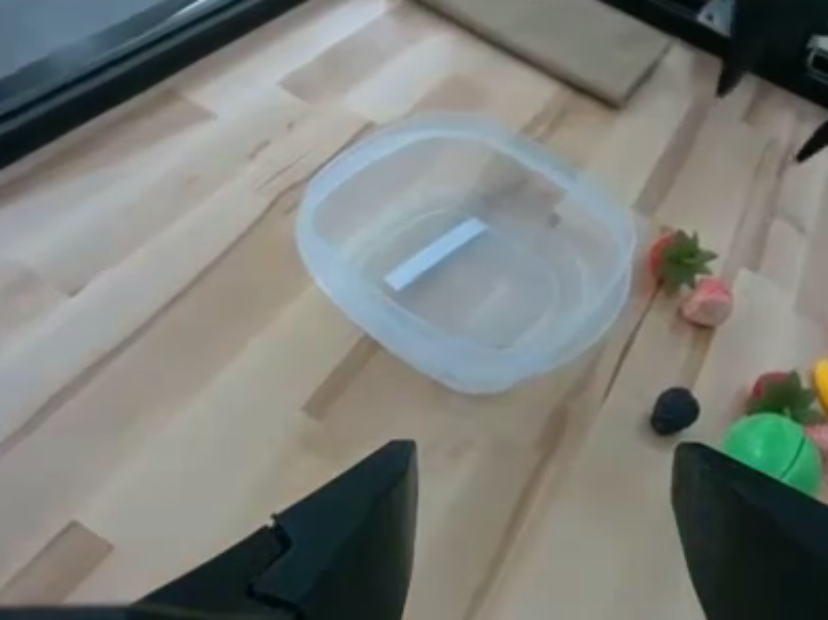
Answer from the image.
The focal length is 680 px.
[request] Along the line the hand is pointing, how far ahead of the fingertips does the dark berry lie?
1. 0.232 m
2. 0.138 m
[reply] 1. 0.232 m
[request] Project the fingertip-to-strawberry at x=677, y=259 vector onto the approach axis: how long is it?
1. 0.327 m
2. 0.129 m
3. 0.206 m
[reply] 1. 0.327 m
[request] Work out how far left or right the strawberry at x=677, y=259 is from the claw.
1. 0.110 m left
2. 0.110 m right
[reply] 2. 0.110 m right
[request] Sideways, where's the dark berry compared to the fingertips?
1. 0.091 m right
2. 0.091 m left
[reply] 1. 0.091 m right
